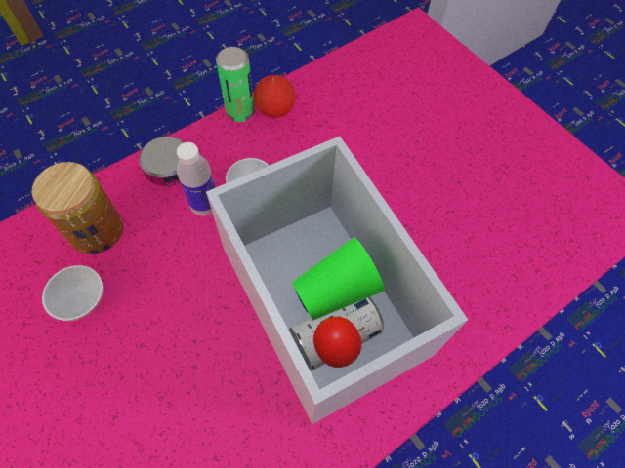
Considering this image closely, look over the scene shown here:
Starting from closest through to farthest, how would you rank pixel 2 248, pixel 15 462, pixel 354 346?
pixel 354 346 → pixel 15 462 → pixel 2 248

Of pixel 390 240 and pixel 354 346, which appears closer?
pixel 354 346

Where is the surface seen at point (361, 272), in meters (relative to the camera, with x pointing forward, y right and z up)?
(0.649, 0.064, -0.050)

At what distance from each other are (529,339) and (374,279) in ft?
3.689

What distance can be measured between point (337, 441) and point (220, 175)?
46.8 cm

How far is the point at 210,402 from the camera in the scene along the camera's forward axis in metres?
0.691

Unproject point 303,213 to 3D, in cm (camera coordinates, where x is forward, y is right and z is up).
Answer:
(80.8, -1.5, 3.4)

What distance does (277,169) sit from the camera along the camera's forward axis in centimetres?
66.8

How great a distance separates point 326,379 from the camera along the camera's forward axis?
2.314ft

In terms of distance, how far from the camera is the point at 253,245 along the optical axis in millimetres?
801

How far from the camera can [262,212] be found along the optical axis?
740 mm

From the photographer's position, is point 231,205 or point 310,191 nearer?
point 231,205

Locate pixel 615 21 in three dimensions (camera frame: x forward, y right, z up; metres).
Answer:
(2.256, 1.369, 0.959)

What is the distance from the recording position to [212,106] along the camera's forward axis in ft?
6.481

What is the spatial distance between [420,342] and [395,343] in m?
0.173

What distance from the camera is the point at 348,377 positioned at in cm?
54.3

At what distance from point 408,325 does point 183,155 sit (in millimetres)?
407

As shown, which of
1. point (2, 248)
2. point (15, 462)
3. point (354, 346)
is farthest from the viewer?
point (2, 248)

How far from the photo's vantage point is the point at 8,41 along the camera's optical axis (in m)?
2.118

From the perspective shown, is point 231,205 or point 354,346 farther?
point 231,205

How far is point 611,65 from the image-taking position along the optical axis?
2127 millimetres

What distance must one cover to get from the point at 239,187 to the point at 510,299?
0.447 meters

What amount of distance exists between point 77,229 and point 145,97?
1421 mm
